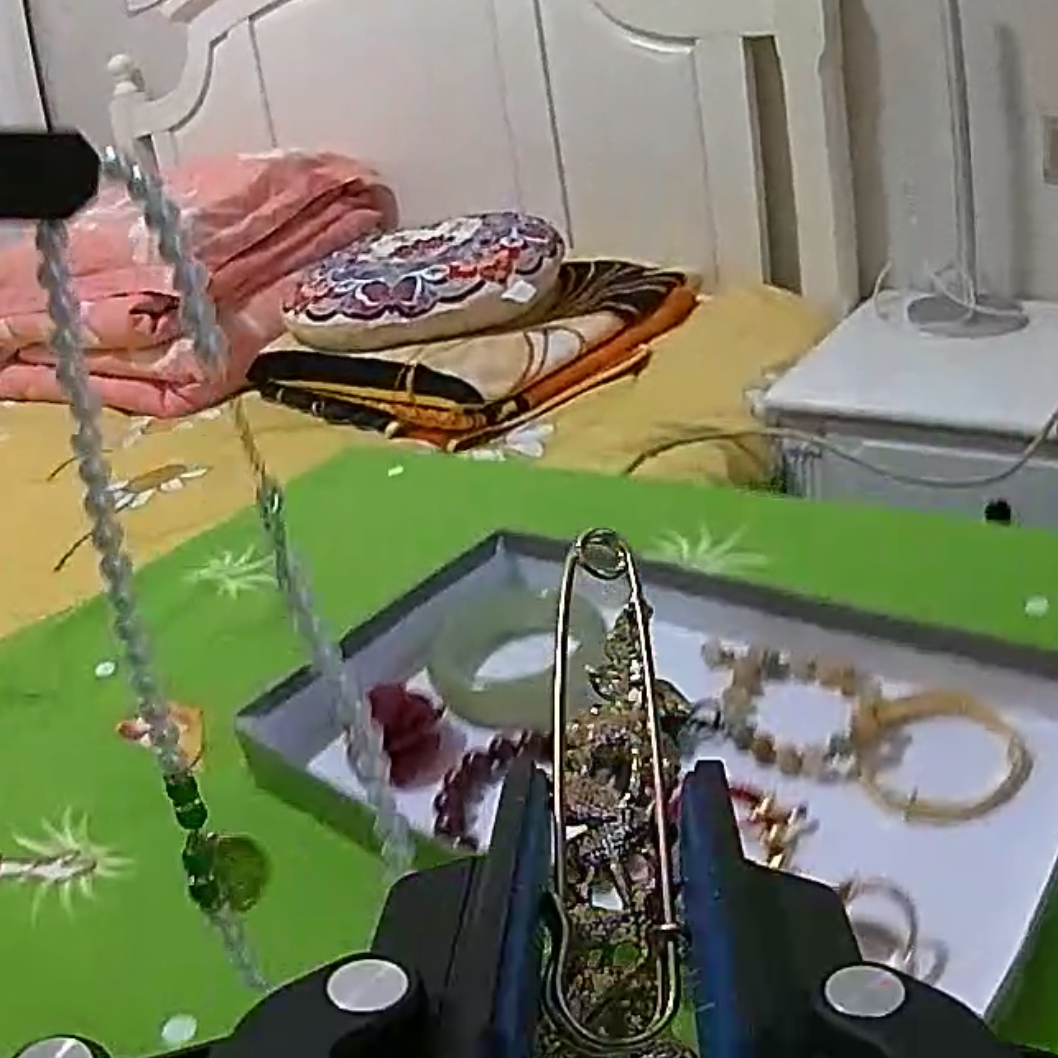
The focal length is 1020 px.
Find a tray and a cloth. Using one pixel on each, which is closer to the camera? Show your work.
Tray: at (953, 904), depth ≈ 29.1 cm
Cloth: at (451, 392), depth ≈ 111.0 cm
Compare the depths: 29.1 < 111.0
Closer to the camera: tray
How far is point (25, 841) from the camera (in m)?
0.372
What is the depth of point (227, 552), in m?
0.578
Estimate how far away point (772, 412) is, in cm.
108.6
